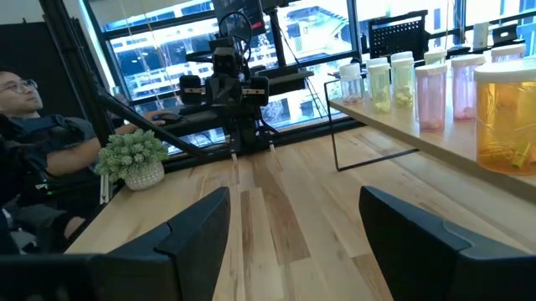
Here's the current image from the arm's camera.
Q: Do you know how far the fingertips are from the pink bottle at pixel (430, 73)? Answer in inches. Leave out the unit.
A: 8.4
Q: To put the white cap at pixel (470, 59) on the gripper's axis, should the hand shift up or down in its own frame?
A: up
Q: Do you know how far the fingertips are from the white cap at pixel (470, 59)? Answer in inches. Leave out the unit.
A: 9.7
